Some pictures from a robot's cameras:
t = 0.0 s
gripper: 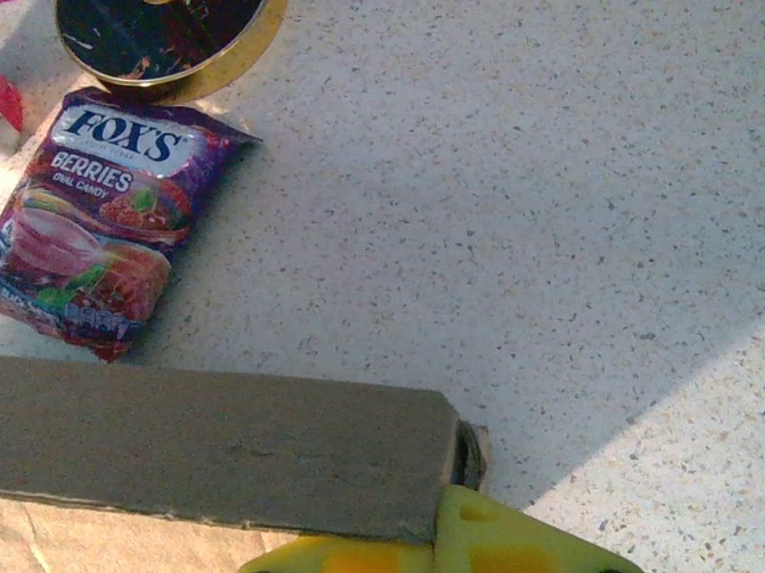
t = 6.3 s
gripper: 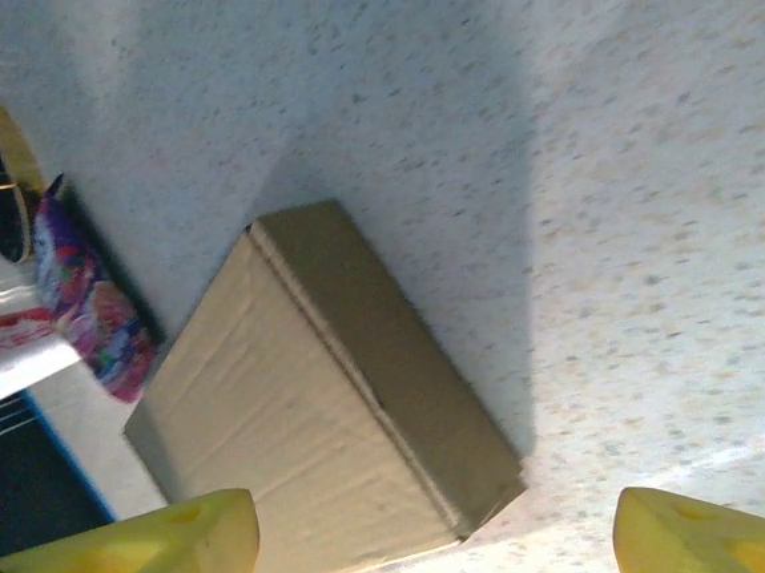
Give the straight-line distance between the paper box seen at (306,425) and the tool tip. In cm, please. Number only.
16

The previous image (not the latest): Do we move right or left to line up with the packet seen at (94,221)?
left

